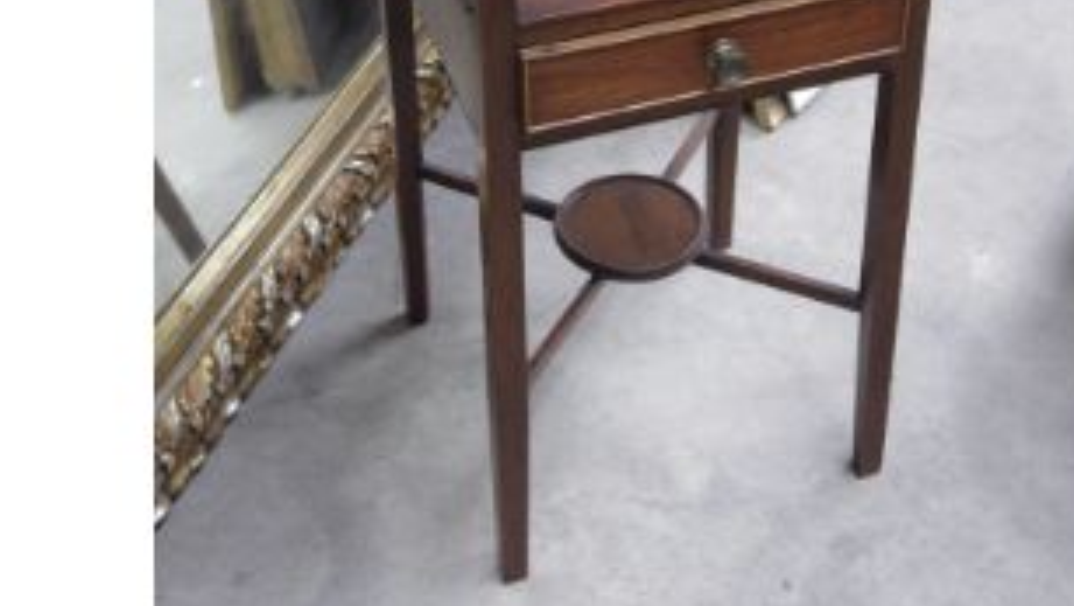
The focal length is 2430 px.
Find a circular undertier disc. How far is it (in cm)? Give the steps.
Position in the image: (631, 225)
Edges: (554, 225), (704, 229)
Span in the image = √((704 - 554)² + (229 - 225)²) = 150 px
Actual span ≈ 11.9 cm
Distance = focal length × actual span / span in the image = 2430 × 11.9 / 150 = 192.8 cm
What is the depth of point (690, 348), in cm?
203.9
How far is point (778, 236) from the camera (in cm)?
217.3
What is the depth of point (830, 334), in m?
2.058
